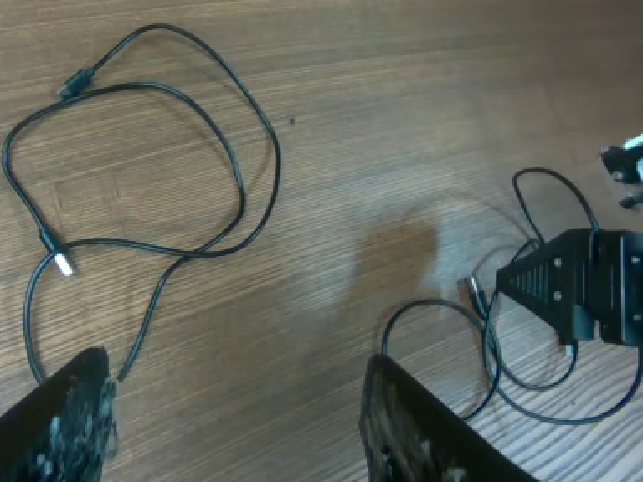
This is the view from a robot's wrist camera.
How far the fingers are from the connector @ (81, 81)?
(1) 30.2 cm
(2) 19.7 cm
1
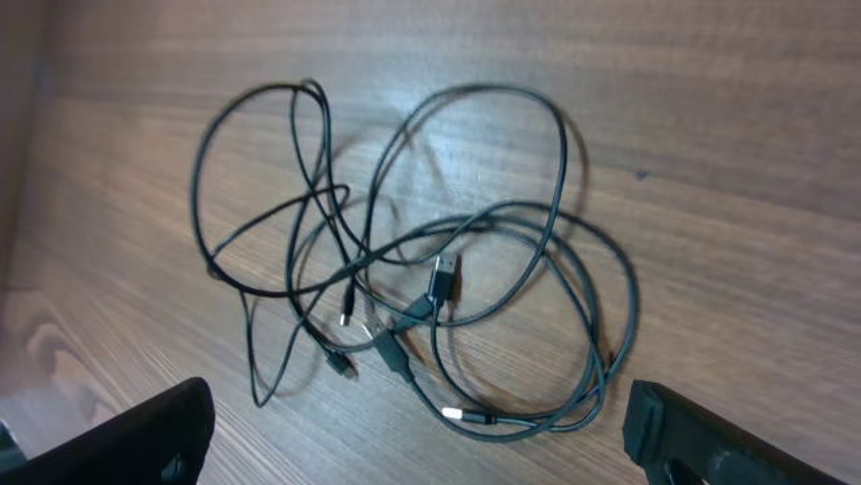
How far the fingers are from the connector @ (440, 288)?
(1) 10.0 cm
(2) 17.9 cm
2
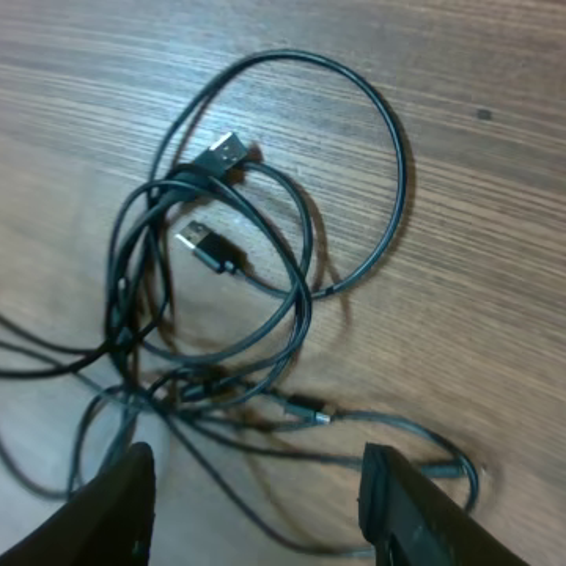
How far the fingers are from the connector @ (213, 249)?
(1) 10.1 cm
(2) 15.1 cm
2
